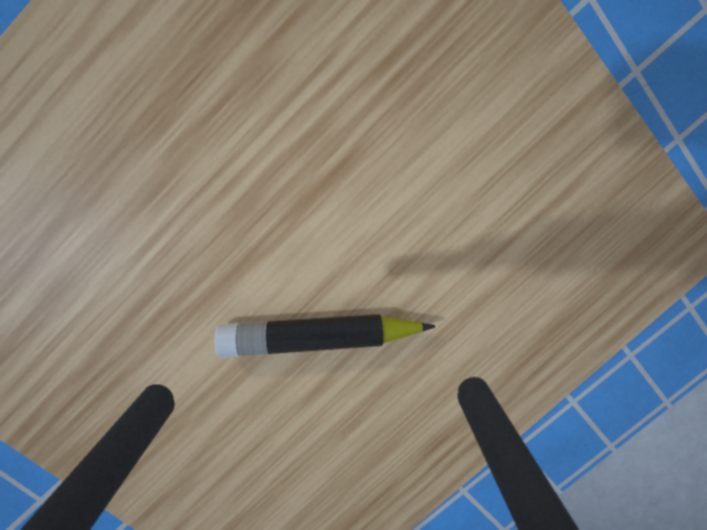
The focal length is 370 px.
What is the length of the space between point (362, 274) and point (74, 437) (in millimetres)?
194

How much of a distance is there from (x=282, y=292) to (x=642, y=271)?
0.216 meters

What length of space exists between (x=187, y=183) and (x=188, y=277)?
5.0 cm

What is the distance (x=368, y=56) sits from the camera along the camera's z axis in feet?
0.609

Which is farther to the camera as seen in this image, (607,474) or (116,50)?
(607,474)

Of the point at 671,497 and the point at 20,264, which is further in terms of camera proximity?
the point at 671,497

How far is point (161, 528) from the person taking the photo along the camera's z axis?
232 millimetres

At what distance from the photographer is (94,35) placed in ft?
0.571

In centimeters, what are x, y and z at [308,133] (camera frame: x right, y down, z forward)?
(-2.3, -6.9, 19.1)

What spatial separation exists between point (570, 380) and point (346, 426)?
0.145 metres

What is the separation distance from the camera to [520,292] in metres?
0.219

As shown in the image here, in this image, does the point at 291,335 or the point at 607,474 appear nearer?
the point at 291,335

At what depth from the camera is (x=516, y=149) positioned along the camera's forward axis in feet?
0.660

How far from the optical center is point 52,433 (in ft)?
0.700

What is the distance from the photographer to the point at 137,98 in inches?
7.13

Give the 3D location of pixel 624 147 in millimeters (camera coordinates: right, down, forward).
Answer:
(152, -66, 206)

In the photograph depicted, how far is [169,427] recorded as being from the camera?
8.61 inches
